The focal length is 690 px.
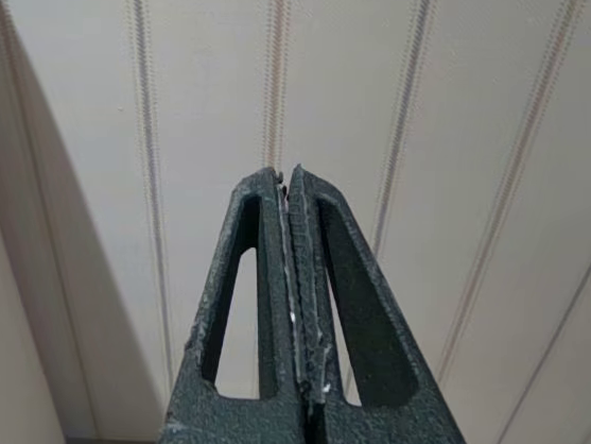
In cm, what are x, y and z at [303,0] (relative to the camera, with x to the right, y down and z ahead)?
(0.5, -17.8, 54.9)

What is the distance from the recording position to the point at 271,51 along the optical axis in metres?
0.578

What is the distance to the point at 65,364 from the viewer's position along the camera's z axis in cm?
86.8

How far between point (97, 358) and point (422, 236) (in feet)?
1.465

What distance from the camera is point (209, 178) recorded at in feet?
2.185

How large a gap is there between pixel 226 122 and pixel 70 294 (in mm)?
311

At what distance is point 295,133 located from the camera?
63.0 centimetres

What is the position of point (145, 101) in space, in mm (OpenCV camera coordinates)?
(-138, -110, 610)

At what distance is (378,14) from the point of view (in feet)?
1.821

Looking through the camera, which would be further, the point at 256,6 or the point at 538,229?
the point at 538,229

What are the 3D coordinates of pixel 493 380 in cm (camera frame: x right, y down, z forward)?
(23.5, 19.0, 84.7)

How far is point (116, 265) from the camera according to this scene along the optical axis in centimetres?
74.8

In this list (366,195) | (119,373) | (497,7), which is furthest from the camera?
(119,373)

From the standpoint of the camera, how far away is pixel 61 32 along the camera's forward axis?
0.567 metres

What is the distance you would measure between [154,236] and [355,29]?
1.009 ft

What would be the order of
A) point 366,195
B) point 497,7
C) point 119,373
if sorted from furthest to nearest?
point 119,373 > point 366,195 > point 497,7

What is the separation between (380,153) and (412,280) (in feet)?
0.555

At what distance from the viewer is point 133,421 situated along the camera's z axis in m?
0.957

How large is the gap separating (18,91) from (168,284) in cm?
27.3

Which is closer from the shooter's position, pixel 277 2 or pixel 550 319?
pixel 277 2

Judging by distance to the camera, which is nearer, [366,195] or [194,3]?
[194,3]

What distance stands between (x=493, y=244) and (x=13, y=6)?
50.5 cm

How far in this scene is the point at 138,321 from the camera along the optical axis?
0.811 m
